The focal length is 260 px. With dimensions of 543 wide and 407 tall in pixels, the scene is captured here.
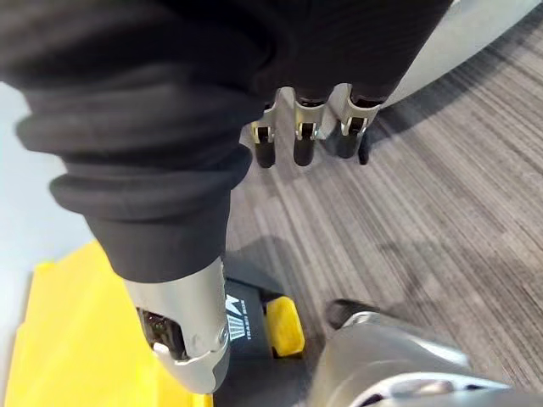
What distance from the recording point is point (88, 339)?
0.941ft

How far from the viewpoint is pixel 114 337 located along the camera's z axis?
26.8cm

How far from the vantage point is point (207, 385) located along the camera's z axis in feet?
0.36

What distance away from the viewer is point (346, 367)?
229 millimetres

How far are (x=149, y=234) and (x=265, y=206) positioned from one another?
0.72 m

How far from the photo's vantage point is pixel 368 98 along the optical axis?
0.10m

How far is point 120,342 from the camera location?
10.27 inches

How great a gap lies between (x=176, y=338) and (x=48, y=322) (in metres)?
0.38

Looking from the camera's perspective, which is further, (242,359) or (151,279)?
(242,359)

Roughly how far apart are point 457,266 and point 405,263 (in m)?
0.09

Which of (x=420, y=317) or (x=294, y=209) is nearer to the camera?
(x=420, y=317)

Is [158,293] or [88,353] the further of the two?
[88,353]

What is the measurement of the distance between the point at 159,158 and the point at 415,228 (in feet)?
2.02

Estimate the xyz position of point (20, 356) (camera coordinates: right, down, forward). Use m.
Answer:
(-0.331, 0.197, 0.341)

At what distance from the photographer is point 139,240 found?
2.41 inches

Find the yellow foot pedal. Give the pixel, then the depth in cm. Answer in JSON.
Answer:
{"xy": [284, 326], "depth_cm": 53.3}

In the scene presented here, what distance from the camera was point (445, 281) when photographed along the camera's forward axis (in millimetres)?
496

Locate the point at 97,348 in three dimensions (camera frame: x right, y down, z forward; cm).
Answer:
(-17.7, 14.6, 27.2)
